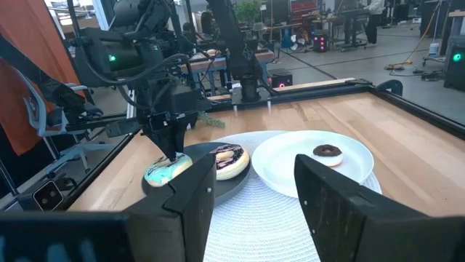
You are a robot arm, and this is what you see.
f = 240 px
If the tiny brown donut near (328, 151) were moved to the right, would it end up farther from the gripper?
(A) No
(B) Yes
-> B
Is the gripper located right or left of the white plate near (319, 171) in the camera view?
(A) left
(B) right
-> A
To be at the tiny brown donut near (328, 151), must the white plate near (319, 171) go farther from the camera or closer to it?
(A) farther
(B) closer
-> A
